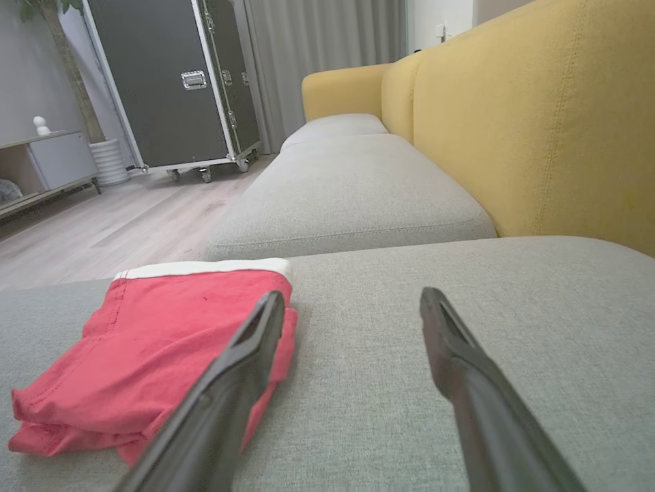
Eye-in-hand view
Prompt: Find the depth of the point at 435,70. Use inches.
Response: about 43.4 inches

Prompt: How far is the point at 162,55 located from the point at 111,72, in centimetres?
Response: about 37.6 centimetres

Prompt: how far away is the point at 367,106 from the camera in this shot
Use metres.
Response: about 2.600 metres

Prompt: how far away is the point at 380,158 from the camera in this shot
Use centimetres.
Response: about 97.2 centimetres

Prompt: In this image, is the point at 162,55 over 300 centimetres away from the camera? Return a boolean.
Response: false

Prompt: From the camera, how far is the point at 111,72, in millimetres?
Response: about 2374 millimetres

